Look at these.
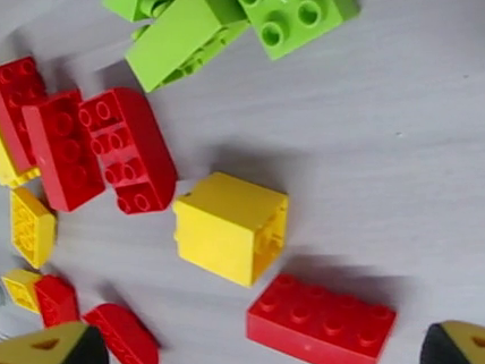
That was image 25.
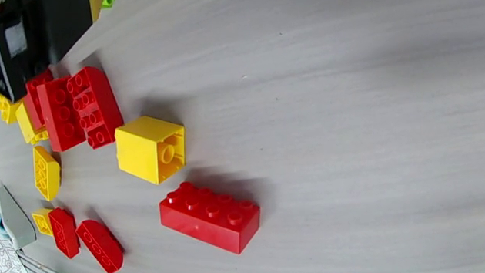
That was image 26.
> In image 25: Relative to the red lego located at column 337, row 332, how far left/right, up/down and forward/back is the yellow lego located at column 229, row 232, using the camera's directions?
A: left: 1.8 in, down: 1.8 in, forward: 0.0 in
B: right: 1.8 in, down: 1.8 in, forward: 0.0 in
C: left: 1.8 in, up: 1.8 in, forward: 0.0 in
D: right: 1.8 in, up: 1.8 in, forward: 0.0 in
C
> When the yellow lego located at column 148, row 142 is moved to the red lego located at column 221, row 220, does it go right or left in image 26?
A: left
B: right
B
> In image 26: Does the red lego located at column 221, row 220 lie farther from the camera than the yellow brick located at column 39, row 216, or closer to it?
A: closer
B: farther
A
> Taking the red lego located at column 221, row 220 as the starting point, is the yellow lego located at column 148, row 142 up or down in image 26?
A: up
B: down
A
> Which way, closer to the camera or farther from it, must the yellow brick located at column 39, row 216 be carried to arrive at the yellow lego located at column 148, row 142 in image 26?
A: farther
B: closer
B
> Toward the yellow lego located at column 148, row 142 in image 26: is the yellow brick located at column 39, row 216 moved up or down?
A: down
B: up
B
